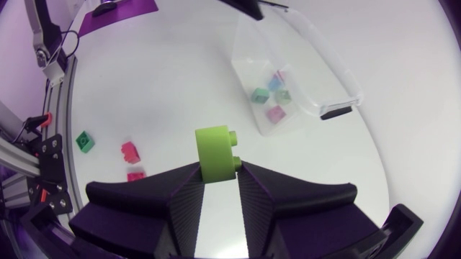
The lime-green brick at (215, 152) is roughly 0.7 inches across.
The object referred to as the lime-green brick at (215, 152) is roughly 1.3 inches long.
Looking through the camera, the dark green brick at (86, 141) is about 9.4 inches away.
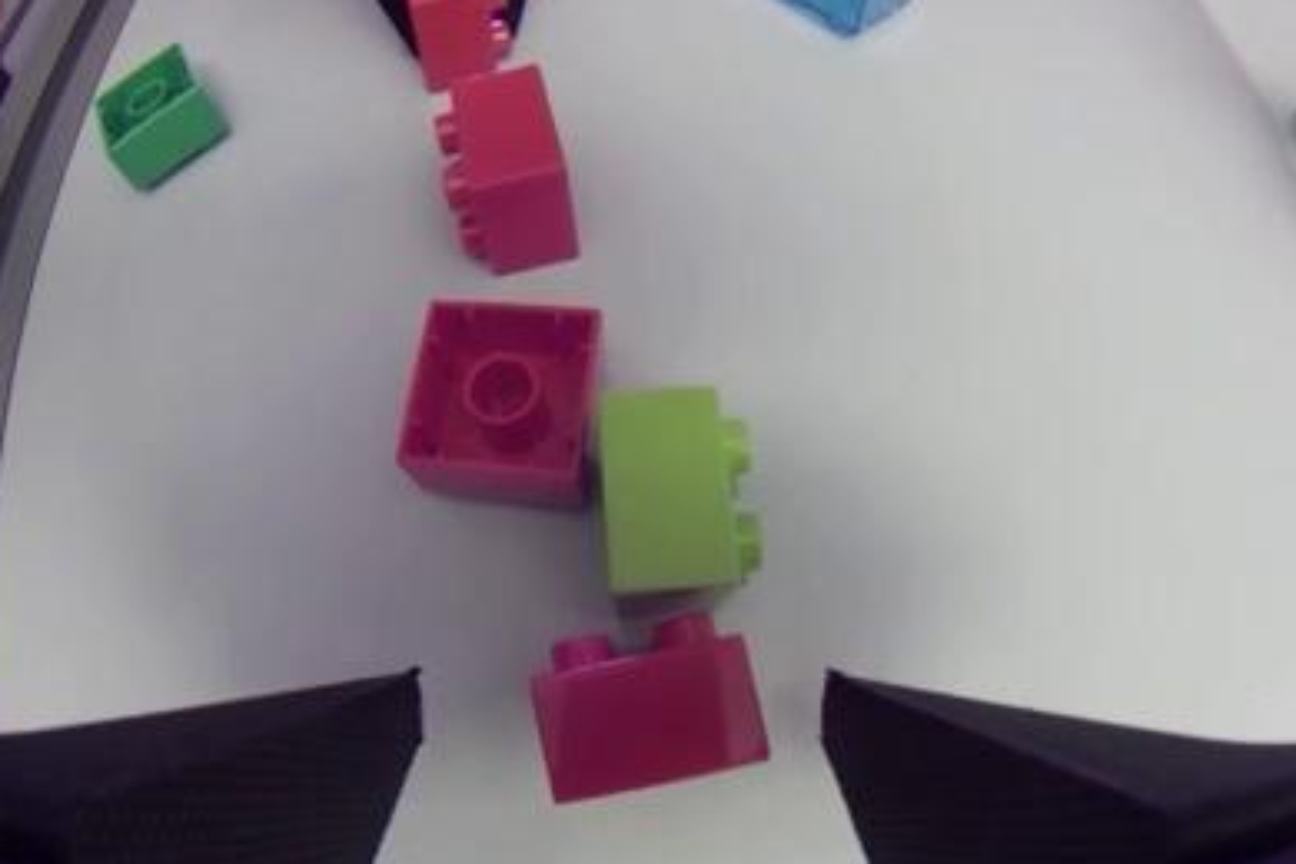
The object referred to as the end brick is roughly 1.2 inches long.
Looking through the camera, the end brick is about 4.1 inches away.
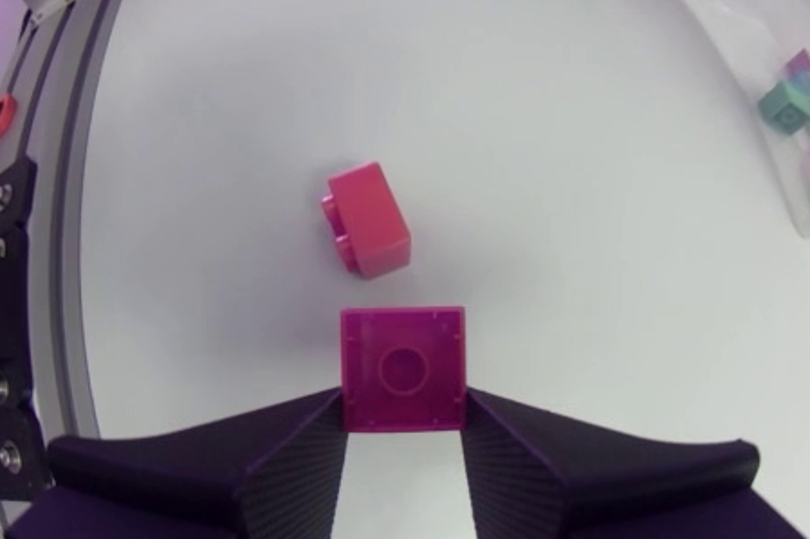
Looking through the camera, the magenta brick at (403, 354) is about 4.0 inches away.
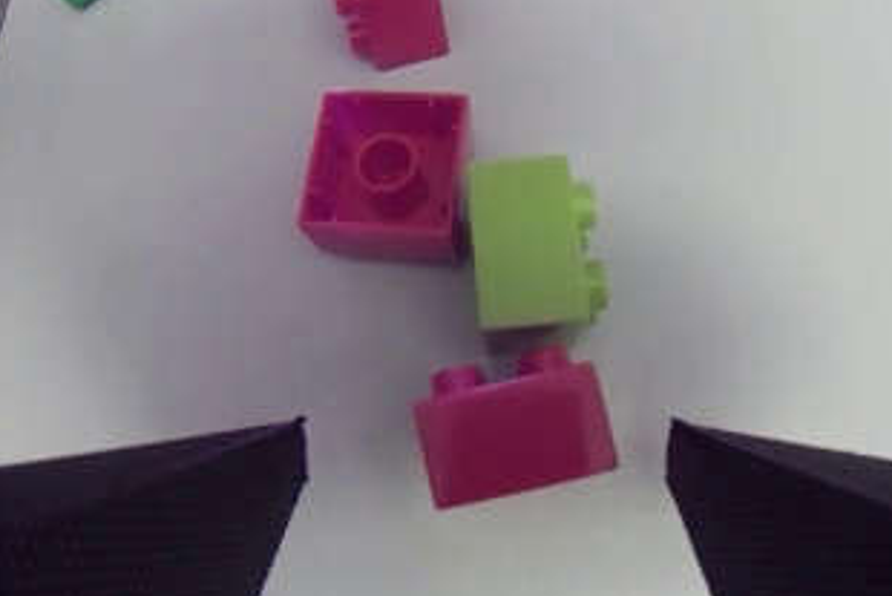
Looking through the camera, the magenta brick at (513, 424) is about 4.3 inches away.
